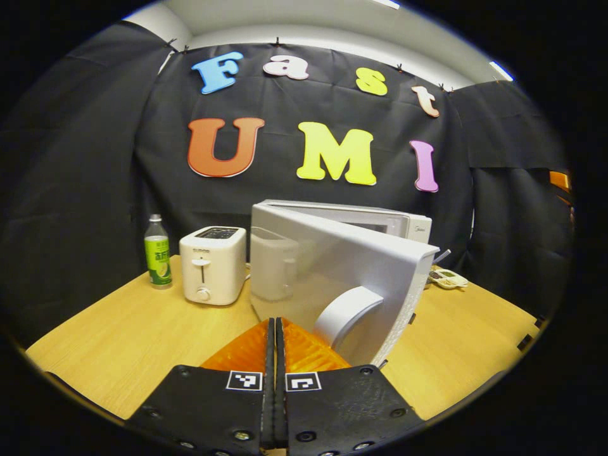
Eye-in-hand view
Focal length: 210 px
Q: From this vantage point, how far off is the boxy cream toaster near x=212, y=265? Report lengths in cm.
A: 35.4 cm
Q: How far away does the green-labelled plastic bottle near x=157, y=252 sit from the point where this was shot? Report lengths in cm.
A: 37.4 cm
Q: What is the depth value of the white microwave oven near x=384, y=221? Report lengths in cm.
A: 39.1 cm
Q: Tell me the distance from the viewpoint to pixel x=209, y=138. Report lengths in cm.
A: 65.5 cm
